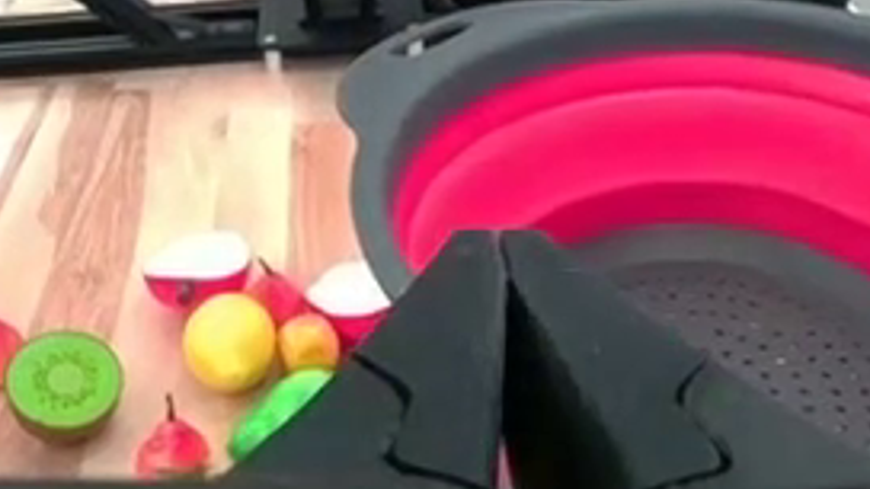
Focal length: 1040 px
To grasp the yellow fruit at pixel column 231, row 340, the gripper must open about four centimetres.
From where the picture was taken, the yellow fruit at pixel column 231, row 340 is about forty-eight centimetres away.
